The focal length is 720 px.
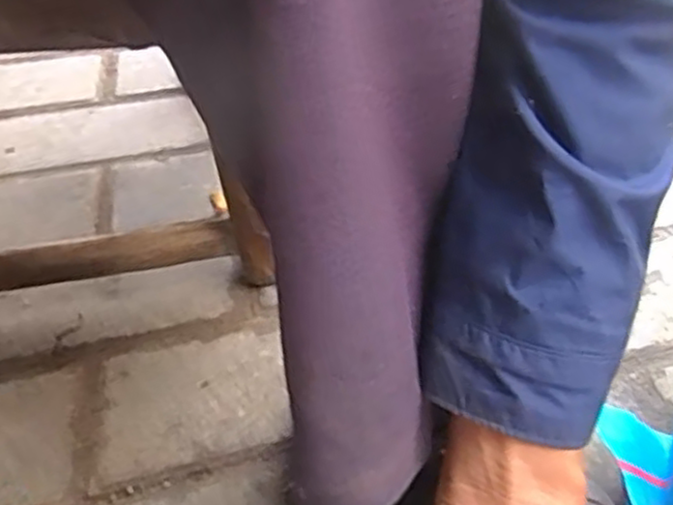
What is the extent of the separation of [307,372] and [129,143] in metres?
0.597

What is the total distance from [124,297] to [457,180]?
0.397 meters

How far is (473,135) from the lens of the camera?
273 millimetres

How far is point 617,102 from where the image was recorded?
242mm

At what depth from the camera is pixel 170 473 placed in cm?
48.2

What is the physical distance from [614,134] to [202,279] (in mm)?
429

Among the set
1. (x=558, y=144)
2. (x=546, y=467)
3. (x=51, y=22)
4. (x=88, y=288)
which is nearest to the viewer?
(x=558, y=144)

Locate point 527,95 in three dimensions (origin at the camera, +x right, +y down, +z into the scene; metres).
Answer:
(0.070, -0.057, 0.250)

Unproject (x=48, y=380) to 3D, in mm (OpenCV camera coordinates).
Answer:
(-196, 91, 558)

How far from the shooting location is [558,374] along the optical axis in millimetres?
264

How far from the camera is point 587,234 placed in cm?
25.0

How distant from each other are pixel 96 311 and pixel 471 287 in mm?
402

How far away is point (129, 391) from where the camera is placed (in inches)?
21.12

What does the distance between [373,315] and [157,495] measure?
0.292 m

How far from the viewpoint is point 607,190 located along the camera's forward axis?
245mm

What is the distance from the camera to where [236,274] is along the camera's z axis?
0.619m

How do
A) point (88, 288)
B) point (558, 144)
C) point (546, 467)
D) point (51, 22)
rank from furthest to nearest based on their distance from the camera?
point (88, 288) > point (51, 22) > point (546, 467) > point (558, 144)

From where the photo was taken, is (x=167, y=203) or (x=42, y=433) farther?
(x=167, y=203)

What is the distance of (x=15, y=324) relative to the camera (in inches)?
24.12

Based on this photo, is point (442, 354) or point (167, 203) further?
point (167, 203)

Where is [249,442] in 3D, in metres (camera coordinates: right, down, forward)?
(-0.052, 0.125, 0.490)

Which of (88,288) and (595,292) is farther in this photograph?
(88,288)

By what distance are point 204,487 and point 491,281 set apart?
27.6cm
